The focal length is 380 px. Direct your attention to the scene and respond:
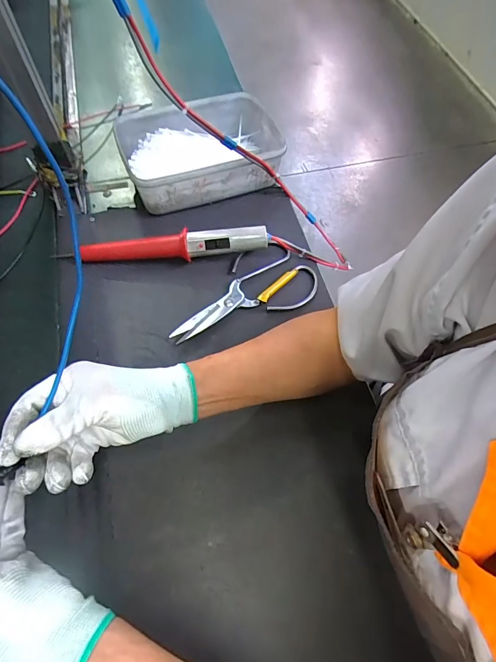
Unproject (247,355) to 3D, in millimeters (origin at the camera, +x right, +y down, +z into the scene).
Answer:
(0, 23, 368)

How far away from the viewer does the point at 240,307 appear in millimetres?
486

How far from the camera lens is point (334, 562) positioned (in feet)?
1.21

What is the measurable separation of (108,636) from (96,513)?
0.13 metres

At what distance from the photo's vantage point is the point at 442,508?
24.1 centimetres

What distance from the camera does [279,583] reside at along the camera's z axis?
359 millimetres

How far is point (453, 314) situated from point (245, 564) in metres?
0.30

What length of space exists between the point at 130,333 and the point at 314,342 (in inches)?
9.16

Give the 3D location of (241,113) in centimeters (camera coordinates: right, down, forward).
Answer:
(-1.1, -35.1, 61.3)

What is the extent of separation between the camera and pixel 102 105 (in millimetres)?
706

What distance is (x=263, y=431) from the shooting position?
16.42 inches

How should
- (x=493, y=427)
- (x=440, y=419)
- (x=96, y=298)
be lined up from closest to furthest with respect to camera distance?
(x=493, y=427) < (x=440, y=419) < (x=96, y=298)

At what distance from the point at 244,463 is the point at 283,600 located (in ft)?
0.42

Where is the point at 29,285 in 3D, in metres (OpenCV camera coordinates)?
(-0.282, -0.059, 0.489)

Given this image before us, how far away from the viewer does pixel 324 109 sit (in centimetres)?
247.6

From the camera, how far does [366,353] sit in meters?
0.33

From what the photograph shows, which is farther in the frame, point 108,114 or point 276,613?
point 108,114

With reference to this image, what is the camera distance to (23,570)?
25.9 cm

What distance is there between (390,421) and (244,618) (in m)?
0.23

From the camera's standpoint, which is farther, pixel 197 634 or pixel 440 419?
pixel 197 634

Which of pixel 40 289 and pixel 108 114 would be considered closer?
pixel 40 289

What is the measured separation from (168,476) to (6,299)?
31.1 cm

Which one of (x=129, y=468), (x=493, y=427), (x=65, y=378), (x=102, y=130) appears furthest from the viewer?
(x=102, y=130)
